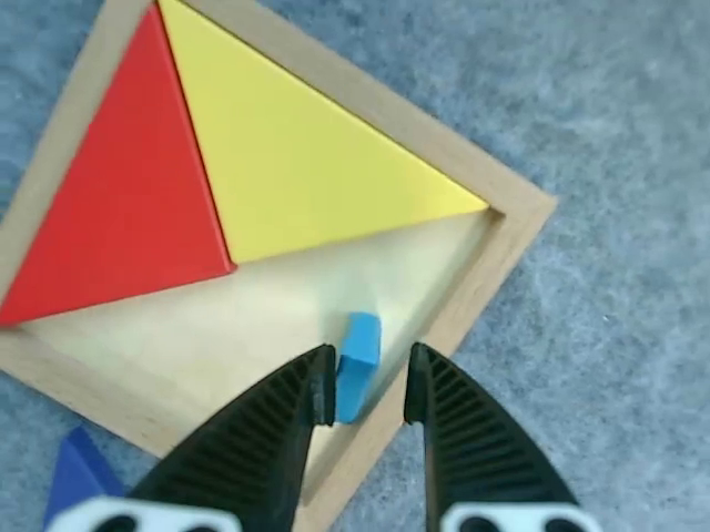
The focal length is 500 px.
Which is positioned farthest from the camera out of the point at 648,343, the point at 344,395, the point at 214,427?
the point at 648,343

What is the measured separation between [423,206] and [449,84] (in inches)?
1.32

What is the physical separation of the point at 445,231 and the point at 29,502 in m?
0.153

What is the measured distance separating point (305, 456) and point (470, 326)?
0.057 metres

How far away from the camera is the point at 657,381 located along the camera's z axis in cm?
14.6

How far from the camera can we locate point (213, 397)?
147 millimetres

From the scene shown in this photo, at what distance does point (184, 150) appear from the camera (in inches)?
4.95

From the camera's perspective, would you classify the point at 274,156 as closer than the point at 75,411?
Yes

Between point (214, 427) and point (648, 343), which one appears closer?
point (214, 427)

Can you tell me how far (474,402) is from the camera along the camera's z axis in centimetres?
10.0

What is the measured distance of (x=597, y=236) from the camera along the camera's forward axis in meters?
0.139

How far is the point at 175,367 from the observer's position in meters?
0.146

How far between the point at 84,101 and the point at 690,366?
0.589ft

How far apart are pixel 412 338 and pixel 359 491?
5.3 cm

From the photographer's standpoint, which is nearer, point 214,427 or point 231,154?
point 214,427

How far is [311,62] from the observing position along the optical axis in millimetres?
123

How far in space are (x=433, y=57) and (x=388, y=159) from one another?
0.030m

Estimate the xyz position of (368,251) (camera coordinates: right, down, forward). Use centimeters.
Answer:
(0.0, -0.4, 13.8)

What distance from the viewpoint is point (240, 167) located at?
12.6 cm

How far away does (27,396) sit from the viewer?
15.0cm

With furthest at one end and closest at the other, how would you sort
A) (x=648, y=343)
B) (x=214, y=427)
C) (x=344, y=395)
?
1. (x=648, y=343)
2. (x=344, y=395)
3. (x=214, y=427)

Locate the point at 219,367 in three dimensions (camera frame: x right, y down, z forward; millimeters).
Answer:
(-43, 29, 146)

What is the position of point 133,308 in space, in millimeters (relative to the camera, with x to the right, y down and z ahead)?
(-66, 12, 142)
